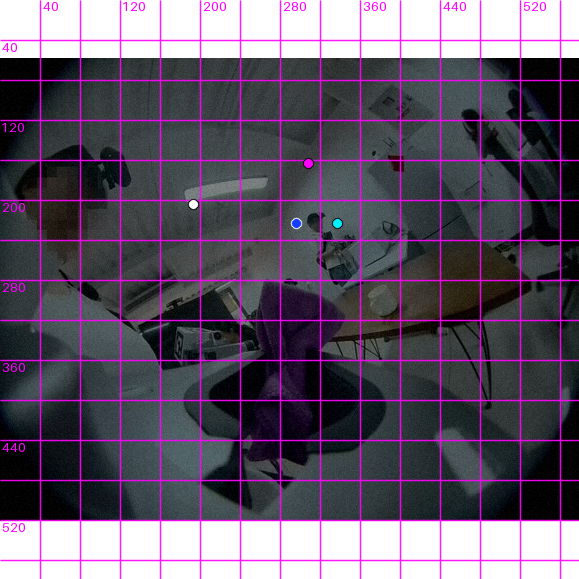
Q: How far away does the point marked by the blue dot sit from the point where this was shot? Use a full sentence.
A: Relative to the camera, the point marked by the blue dot sits at a depth of 2.9 m.
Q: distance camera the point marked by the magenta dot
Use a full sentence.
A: The range from the camera to the point marked by the magenta dot is 2.0 m.
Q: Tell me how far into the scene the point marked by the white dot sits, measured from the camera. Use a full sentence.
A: The depth of the point marked by the white dot is 1.8 m.
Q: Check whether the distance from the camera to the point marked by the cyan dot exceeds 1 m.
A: yes
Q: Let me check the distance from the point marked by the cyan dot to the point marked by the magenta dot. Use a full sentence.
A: The straight-line distance between the point marked by the cyan dot and the point marked by the magenta dot is 1.3 m.
